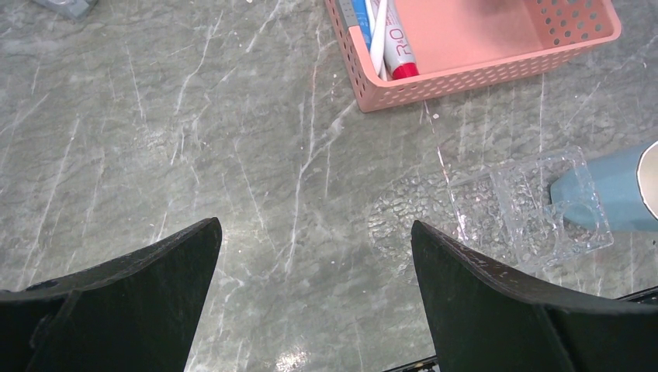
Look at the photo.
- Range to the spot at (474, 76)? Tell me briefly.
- About 35.0 cm.
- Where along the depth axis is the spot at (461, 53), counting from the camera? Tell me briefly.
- Estimated at 41.4 cm.
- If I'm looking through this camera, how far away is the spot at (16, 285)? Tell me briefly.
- The spot at (16, 285) sits about 30.2 cm away.
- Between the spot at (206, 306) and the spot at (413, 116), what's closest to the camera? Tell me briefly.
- The spot at (206, 306) is nearer.
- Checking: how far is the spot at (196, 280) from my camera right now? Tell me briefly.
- 12.4 cm or so.
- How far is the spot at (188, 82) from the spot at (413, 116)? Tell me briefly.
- Just about 25.5 cm.
